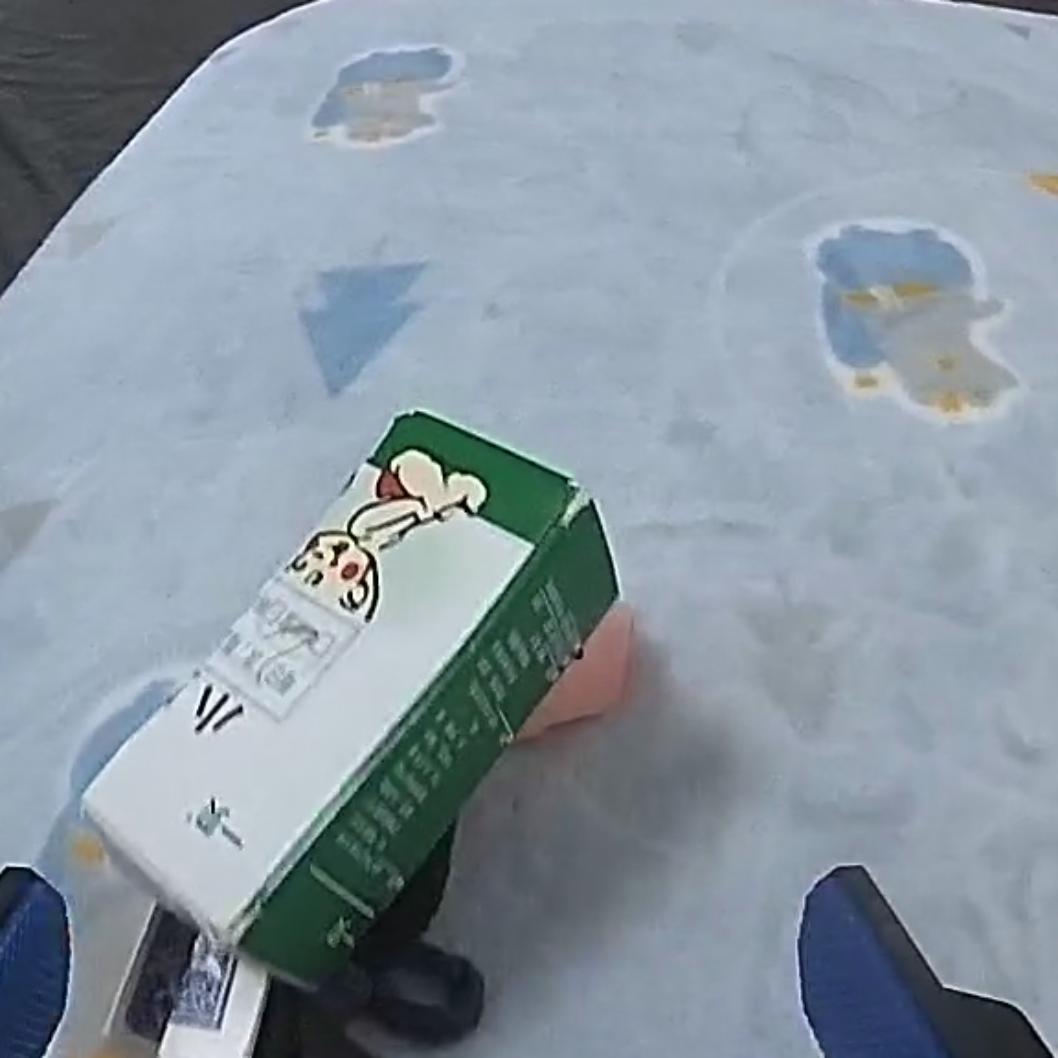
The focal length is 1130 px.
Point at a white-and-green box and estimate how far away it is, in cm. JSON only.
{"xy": [311, 763], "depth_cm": 14.8}
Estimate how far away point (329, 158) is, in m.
0.355
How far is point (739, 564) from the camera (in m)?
0.224
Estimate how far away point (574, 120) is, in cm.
35.3
